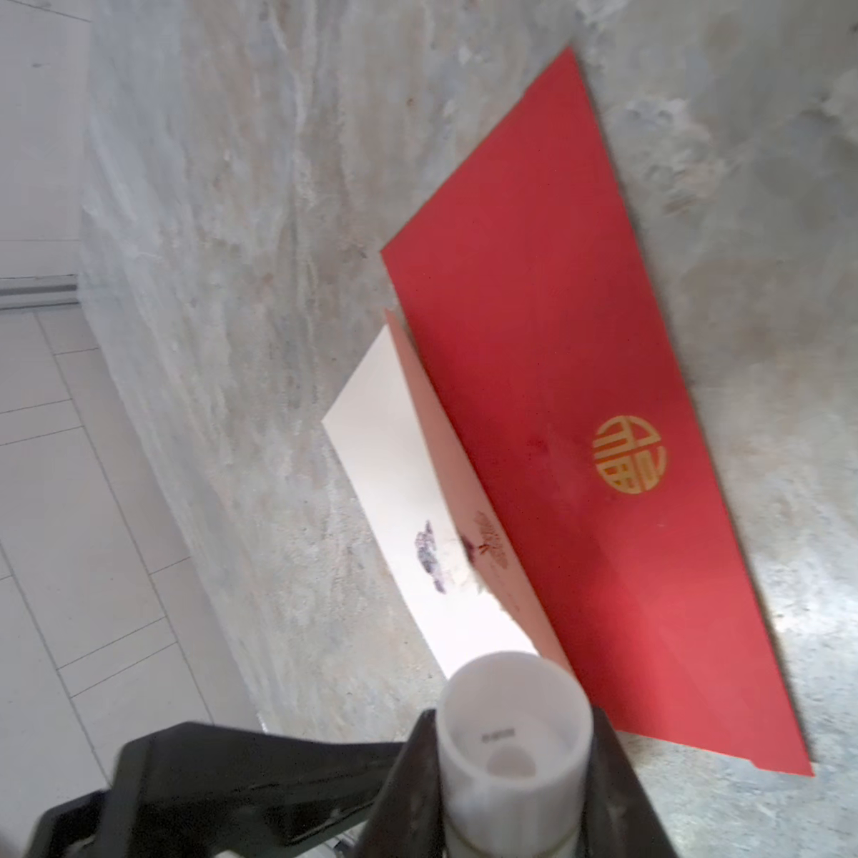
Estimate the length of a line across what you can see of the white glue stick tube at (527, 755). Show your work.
Real size ≈ 2.3 cm
Edge pixels: (438, 755), (588, 755)
Size in pixels = 588 − 438 = 150 px
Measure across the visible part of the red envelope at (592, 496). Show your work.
Real size ≈ 22.0 cm
Edge pixels: (476, 149), (675, 741)
Size in pixels = √((675 − 476)² + (741 − 149)²) = 625 px
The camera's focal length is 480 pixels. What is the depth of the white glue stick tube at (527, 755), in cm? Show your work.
Depth = focal length × real size ÷ size in pixels = 480 × 2.3 ÷ 150 = 7.4 cm
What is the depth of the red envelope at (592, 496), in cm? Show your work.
Depth = focal length × real size ÷ size in pixels = 480 × 22.0 ÷ 625 = 16.9 cm
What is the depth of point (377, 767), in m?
0.139
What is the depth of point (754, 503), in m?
0.144
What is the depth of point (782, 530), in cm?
14.1
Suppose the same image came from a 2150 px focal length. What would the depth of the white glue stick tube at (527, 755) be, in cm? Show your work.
Depth = focal length × real size ÷ size in pixels = 2150 × 2.3 ÷ 150 = 33.0 cm
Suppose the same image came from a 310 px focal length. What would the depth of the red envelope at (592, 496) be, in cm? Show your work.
Depth = focal length × real size ÷ size in pixels = 310 × 22.0 ÷ 625 = 10.9 cm
